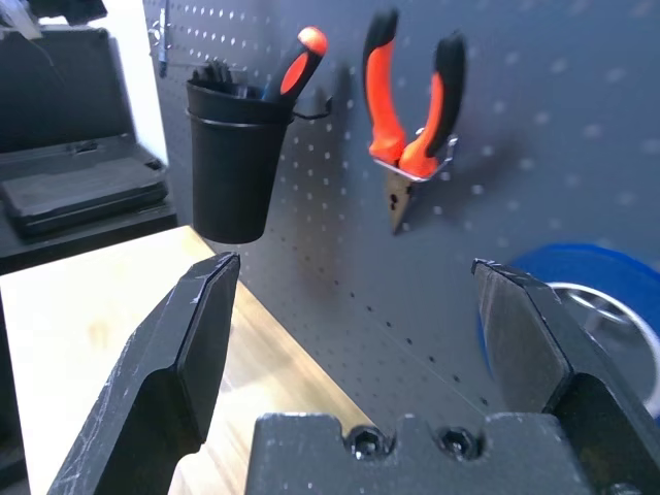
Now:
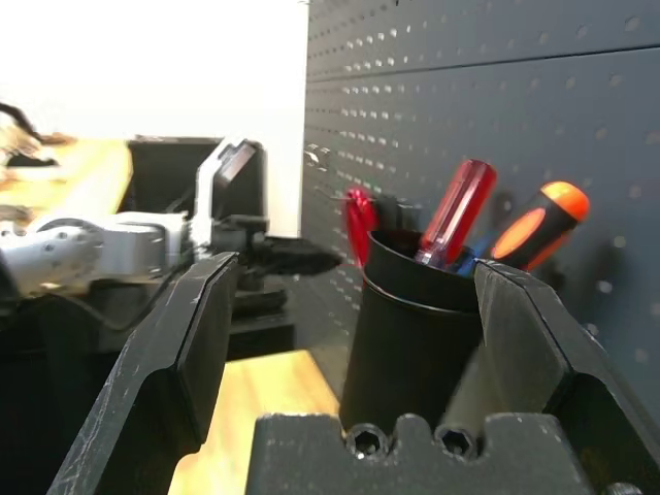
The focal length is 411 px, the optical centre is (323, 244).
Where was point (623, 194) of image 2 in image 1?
[352, 39]
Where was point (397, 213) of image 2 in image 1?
[227, 75]
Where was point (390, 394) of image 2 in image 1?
[221, 197]
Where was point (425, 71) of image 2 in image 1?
out of view
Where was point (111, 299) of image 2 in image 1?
out of view
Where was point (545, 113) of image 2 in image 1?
out of view
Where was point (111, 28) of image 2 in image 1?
out of view
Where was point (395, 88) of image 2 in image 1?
out of view
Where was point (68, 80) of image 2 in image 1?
out of view
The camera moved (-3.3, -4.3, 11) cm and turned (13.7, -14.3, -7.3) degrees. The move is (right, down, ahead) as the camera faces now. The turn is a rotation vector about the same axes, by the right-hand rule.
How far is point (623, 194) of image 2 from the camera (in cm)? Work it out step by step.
Match in image 1: (352, 39)
Lens distortion: small
Corrected for the turn = (352, 39) rotated by (-13.7, 14.3, 7.3) degrees = (472, 155)
Disparity in x = 472 - 623 = -151 px
Pixels from centre = 472 - 323 = 149 px
Depth = (focal length * move right - pixels from centre * move ahead) / disparity = (411 * (-3.3) - 149 * 11) / (-151) = (-1356.3 - 1639) / (-151) = -2995.3 / (-151) = 19.8 cm
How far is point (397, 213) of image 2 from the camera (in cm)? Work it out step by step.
Match in image 1: (227, 75)
Lens distortion: small
Corrected for the turn = (227, 75) rotated by (-13.7, 14.3, 7.3) degrees = (349, 180)
Disparity in x = 349 - 397 = -48 px
Pixels from centre = 349 - 323 = 26 px
Depth = (focal length * move right - pixels from centre * move ahead) / disparity = (411 * (-3.3) - 26 * 11) / (-48) = (-1356.3 - 286) / (-48) = -1642.3 / (-48) = 34.2 cm
